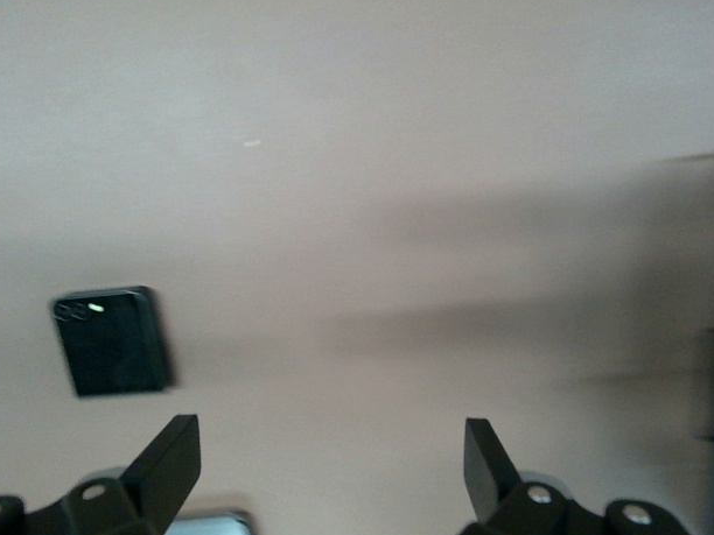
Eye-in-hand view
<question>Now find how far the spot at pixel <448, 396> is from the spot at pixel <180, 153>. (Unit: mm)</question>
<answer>261 mm</answer>
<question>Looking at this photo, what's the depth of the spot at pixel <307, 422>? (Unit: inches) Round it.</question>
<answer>14 in</answer>
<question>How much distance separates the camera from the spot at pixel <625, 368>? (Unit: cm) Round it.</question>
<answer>33 cm</answer>
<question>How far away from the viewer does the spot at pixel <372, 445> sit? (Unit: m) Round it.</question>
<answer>0.36 m</answer>
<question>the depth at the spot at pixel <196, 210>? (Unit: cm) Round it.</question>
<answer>32 cm</answer>
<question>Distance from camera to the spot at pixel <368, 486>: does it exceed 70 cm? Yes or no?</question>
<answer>no</answer>
